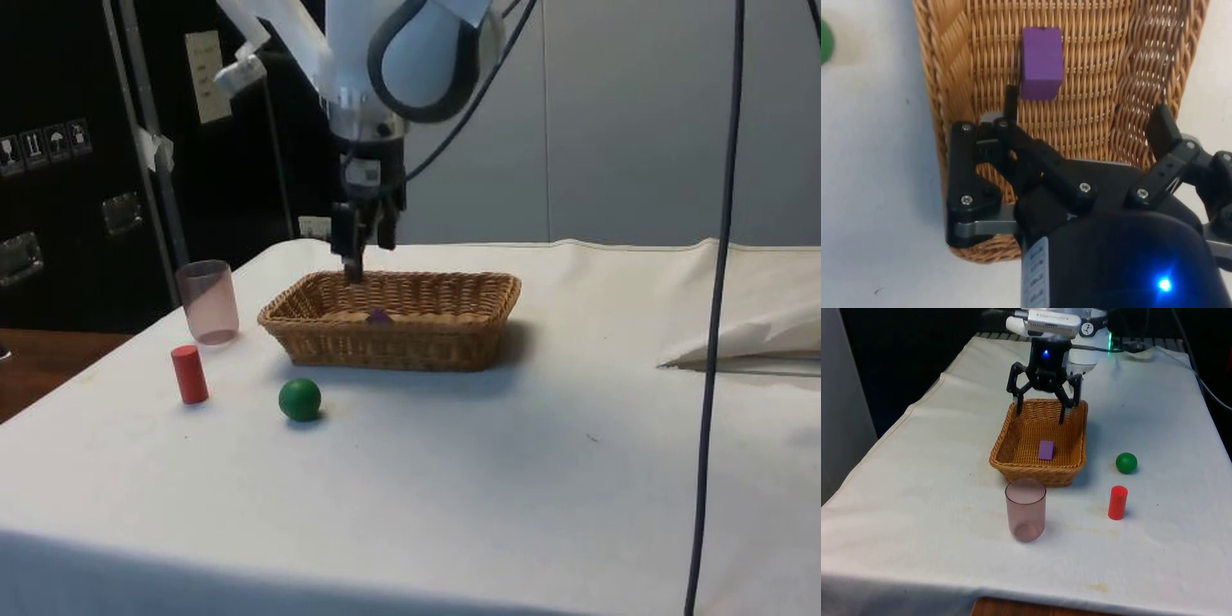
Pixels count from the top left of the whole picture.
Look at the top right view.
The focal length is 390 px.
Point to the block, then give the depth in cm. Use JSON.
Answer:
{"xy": [1042, 53], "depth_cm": 29.4}

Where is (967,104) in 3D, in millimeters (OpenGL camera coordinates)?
(-50, 46, -322)

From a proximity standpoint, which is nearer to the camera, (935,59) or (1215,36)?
(935,59)

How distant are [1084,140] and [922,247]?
216 mm

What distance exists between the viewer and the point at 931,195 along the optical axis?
1.302ft

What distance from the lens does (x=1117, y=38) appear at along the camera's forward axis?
1.059 ft

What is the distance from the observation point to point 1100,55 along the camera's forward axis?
32.9 cm

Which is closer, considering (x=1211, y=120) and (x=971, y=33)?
(x=971, y=33)

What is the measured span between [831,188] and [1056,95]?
0.231 m

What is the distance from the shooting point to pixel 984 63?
0.318 m

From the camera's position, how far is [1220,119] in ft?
1.280

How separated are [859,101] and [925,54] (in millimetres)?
112

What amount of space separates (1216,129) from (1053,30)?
0.206 metres

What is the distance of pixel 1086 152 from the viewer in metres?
0.378

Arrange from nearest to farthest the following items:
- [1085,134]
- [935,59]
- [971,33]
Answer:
[935,59] → [971,33] → [1085,134]

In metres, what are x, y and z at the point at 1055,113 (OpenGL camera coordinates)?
(0.025, 0.043, -0.351)

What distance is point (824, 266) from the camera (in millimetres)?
429

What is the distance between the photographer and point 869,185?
38.0 cm
